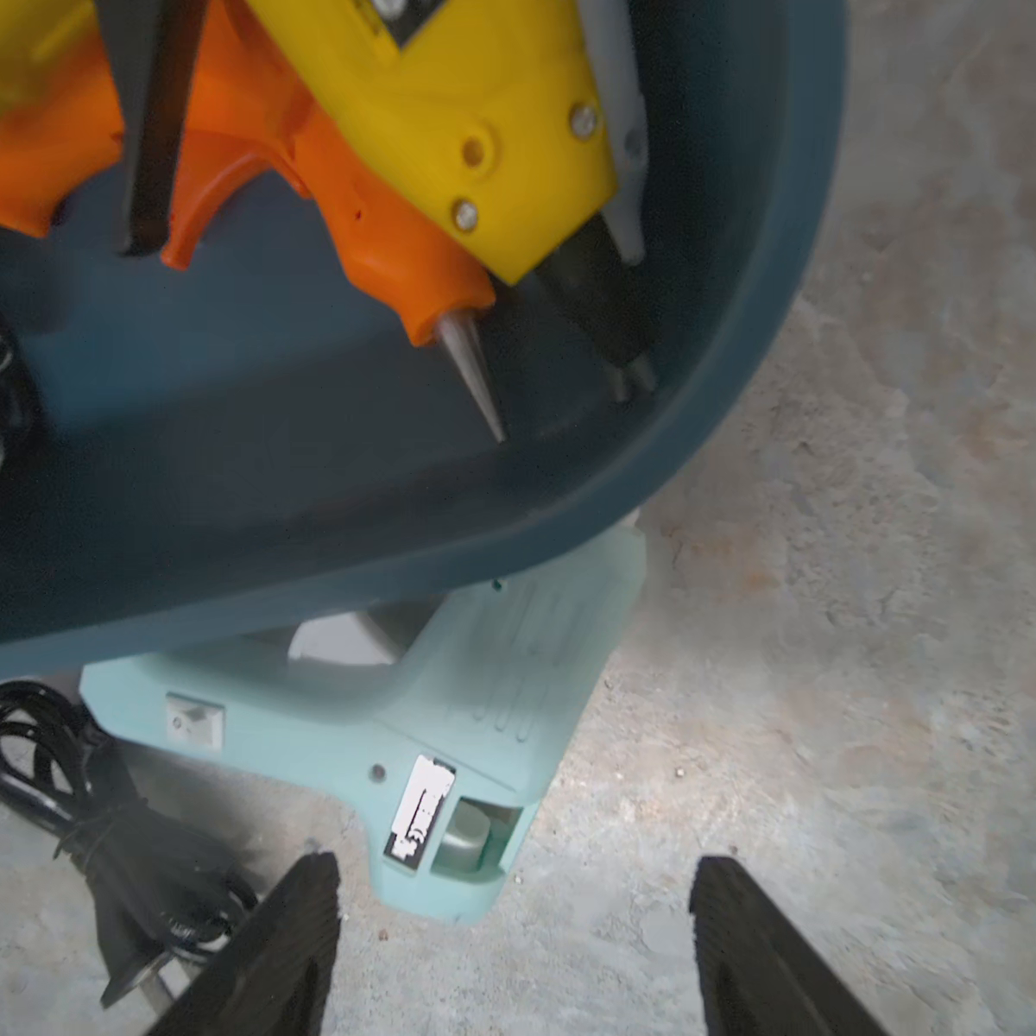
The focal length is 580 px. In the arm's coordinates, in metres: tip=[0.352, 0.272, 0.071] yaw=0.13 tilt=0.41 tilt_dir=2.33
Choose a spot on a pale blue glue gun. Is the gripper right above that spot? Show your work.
Pale blue glue gun: at (427, 736)
Going straight down, the gripper lands at: (555, 774)
Offset right in the image: about -0.028 m
Offset up in the image: about 0.006 m
Image right, in the arm's axes = (cos(yaw), sin(yaw)) = (cos(0.13), sin(0.13)) = (0.992, 0.130)
Image up, in the arm's axes = (-sin(yaw), cos(yaw)) = (-0.130, 0.992)
Move = offset right * image right + offset up * image up = -0.028 * (0.992, 0.130) + 0.006 * (-0.130, 0.992) = (-0.029, 0.002) m
Target = tip + move = (0.352, 0.272) + (-0.029, 0.002) = (0.323, 0.274) m
Length of the move = sqrt((-0.029)^2 + 0.002^2) = 0.029 m
Lined up (within 0.02 m)? 0.029 >= 0.02, so no
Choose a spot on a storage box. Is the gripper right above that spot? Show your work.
Storage box: at (159, 628)
Going straight down, the gripper lands at: (555, 774)
Offset right in the image: about -0.054 m
Offset up in the image: about 0.038 m
Image right, in the arm's axes = (cos(yaw), sin(yaw)) = (cos(0.13), sin(0.13)) = (0.992, 0.130)
Image up, in the arm's axes = (-sin(yaw), cos(yaw)) = (-0.130, 0.992)
Move = offset right * image right + offset up * image up = -0.054 * (0.992, 0.130) + 0.038 * (-0.130, 0.992) = (-0.059, 0.031) m
Target = tip + move = (0.352, 0.272) + (-0.059, 0.031) = (0.293, 0.303) m
Length of the move = sqrt((-0.059)^2 + 0.031^2) = 0.067 m
Lined up (within 0.02 m)? 0.067 >= 0.02, so no
